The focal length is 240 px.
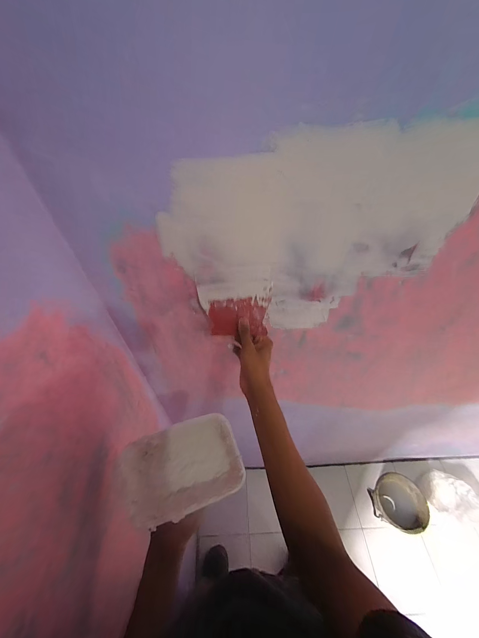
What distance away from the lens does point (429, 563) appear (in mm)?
1276

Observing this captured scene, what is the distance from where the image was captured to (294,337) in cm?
52.5

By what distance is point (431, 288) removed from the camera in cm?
43.1

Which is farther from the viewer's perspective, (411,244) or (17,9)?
(411,244)

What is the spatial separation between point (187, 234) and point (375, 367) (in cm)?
55.7

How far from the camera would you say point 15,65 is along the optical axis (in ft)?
0.783

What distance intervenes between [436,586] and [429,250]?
1.846 meters

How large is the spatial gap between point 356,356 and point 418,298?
0.637 feet

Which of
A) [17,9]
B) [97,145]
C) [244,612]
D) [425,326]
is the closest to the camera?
[17,9]

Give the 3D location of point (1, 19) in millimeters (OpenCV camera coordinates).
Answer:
(-214, -270, 221)

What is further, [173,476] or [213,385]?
[213,385]

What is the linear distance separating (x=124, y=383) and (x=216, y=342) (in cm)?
20.0

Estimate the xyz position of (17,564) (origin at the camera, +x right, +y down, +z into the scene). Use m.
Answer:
(-0.211, 0.234, 0.233)

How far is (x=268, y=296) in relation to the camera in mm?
422

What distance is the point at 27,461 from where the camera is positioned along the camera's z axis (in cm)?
25.0

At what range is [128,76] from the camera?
307 mm

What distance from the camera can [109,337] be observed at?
1.444ft

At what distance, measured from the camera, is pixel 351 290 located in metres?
0.429

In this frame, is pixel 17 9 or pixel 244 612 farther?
pixel 244 612

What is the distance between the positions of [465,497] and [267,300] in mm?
1865

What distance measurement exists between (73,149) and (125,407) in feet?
1.414

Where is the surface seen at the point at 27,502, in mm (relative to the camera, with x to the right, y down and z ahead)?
(-215, 187, 249)

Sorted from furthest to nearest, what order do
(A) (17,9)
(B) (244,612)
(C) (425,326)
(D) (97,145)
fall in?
1. (C) (425,326)
2. (B) (244,612)
3. (D) (97,145)
4. (A) (17,9)
